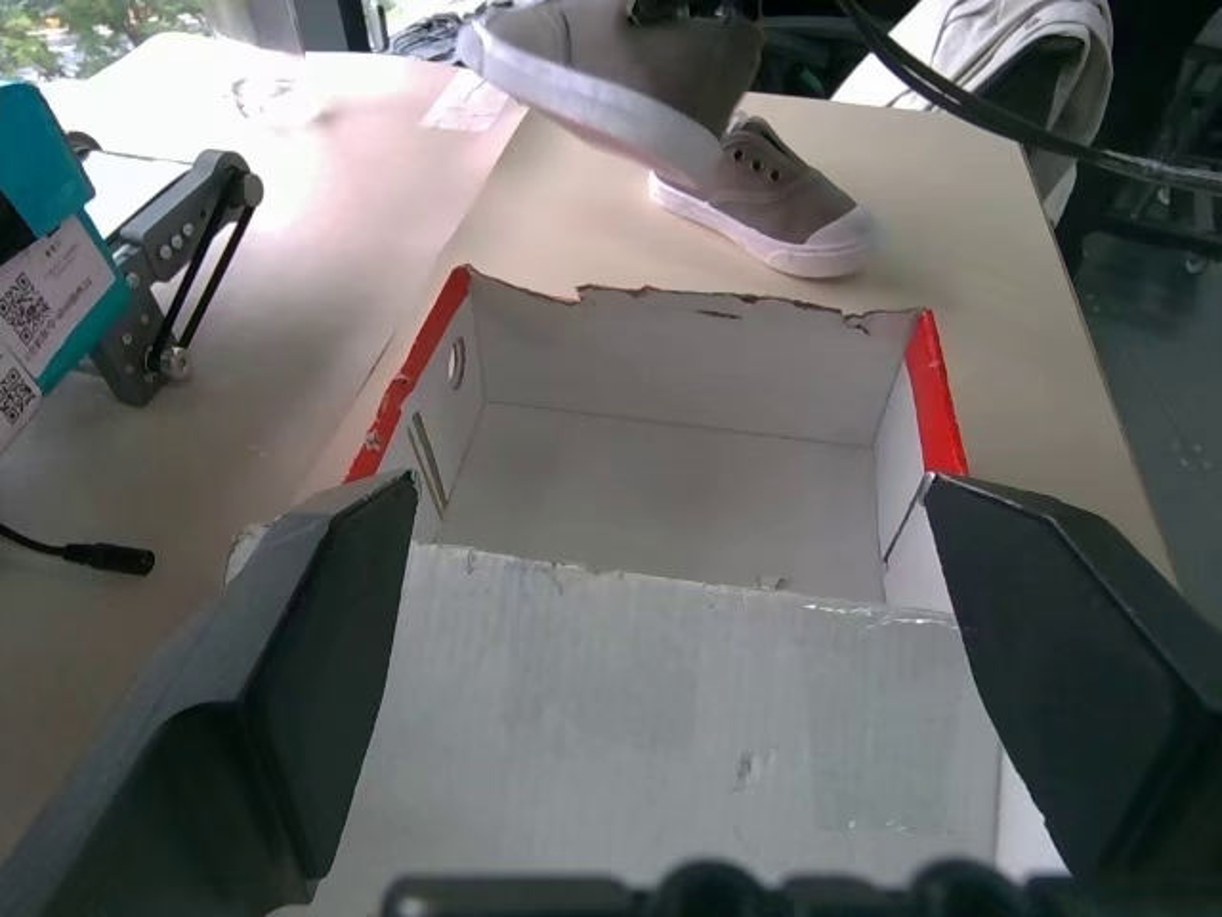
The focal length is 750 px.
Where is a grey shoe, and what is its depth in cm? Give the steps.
Pixel: (766, 199)
Endpoints: (743, 247), (795, 153)
Apparent size = √((795 − 743)² + (247 − 153)²) = 107 px
Physical size ≈ 6.1 cm
Depth = focal length × physical size / apparent size = 750 × 6.1 / 107 = 42.8 cm
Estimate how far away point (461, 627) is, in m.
0.212
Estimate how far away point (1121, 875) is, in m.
0.062
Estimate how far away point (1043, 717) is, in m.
0.072
